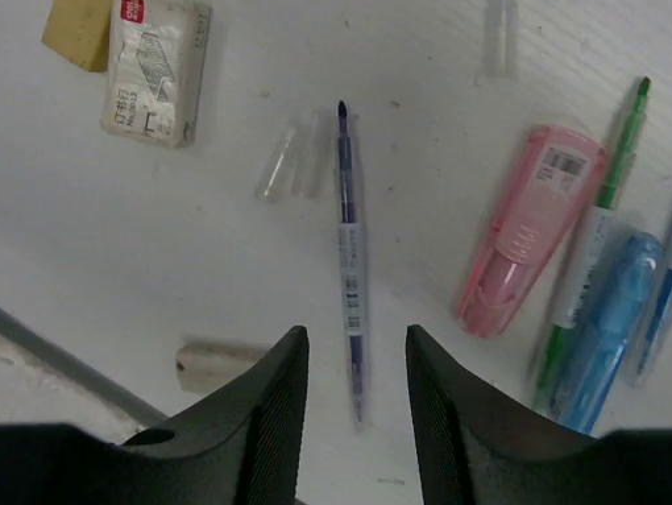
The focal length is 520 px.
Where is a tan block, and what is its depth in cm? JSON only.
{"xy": [75, 16], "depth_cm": 18.8}
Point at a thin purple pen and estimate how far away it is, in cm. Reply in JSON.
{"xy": [349, 253], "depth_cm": 21.2}
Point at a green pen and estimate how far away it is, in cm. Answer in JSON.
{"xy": [596, 227], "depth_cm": 18.6}
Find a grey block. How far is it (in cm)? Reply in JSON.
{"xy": [214, 359], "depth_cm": 23.2}
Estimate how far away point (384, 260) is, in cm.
21.2
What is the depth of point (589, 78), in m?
0.178
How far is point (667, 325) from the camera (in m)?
0.201
